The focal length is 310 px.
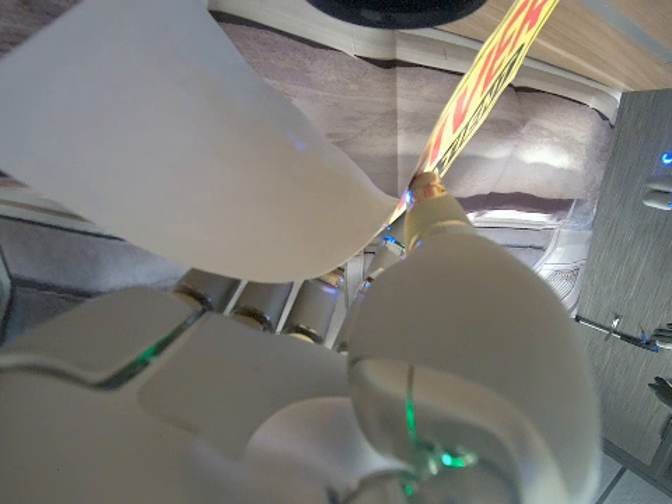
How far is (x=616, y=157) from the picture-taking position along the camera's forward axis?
5.238 ft

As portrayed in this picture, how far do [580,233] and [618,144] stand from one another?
1.252 m

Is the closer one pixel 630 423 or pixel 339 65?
pixel 339 65

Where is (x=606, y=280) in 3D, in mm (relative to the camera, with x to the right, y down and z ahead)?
(1490, 147, 1669)

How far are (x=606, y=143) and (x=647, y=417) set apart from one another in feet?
5.454

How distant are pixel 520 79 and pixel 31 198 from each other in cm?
64.4

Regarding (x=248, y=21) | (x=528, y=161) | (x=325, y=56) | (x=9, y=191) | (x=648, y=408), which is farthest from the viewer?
(x=648, y=408)

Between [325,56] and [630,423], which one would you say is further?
[630,423]

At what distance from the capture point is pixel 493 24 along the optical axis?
413 millimetres

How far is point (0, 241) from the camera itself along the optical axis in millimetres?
264

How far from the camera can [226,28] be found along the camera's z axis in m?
0.319

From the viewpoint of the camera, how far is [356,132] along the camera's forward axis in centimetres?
41.7

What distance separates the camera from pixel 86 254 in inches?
11.17

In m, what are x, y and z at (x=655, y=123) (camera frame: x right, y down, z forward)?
(1.538, -0.567, 1.471)

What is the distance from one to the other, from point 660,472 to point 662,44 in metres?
2.097

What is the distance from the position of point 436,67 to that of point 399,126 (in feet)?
0.329

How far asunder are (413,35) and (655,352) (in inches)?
78.77

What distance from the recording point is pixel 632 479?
1.586 m

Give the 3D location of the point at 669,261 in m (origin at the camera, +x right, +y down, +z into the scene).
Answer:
(1.611, 0.042, 1.460)

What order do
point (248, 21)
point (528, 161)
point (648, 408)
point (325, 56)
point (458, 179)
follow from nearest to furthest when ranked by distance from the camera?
point (248, 21), point (325, 56), point (458, 179), point (528, 161), point (648, 408)

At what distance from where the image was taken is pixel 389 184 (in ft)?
1.413

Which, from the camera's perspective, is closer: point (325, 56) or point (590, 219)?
point (325, 56)

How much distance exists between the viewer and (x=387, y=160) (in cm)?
42.8
